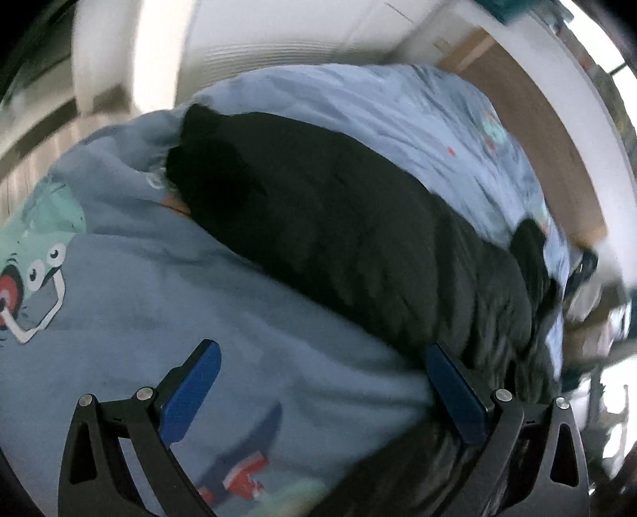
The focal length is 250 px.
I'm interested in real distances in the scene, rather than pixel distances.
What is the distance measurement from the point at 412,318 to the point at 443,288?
52 mm

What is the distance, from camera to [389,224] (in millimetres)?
208

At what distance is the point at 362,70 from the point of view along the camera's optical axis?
0.404 metres

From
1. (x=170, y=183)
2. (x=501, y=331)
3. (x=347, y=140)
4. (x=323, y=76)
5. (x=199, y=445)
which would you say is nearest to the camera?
(x=199, y=445)

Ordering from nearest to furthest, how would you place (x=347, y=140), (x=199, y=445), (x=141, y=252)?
(x=199, y=445) → (x=141, y=252) → (x=347, y=140)

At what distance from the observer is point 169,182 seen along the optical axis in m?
0.172

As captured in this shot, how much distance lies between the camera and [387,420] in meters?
0.193

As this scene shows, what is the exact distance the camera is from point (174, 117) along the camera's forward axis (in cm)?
19.7

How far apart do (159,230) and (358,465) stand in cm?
26.2

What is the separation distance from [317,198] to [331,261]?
49mm

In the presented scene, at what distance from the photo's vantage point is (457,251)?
0.827 ft

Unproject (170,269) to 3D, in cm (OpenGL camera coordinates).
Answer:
(-11.4, 0.0, -15.8)

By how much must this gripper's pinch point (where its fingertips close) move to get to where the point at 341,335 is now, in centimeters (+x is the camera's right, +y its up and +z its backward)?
(1.6, -2.0, -7.0)

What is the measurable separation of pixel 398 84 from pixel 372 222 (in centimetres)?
58.8

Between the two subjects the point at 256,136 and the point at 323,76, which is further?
the point at 323,76

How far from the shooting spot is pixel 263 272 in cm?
19.0

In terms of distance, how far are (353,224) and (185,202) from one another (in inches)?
5.52

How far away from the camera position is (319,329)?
7.68 inches

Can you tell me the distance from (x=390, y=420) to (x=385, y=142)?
0.372 m

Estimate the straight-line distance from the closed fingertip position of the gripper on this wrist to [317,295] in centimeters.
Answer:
5.9

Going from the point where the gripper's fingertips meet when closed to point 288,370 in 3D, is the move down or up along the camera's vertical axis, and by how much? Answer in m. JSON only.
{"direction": "down", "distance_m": 0.041}

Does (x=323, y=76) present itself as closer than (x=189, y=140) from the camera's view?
No

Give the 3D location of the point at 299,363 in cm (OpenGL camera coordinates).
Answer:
(-1.8, -7.1, -17.8)

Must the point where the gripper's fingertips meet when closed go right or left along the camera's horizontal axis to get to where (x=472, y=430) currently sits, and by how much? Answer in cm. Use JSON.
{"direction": "right", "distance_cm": 5.2}

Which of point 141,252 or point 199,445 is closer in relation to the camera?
point 199,445

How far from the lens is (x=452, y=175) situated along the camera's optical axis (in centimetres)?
41.9

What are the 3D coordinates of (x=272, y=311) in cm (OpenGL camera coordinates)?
(-3.9, -3.2, -18.4)
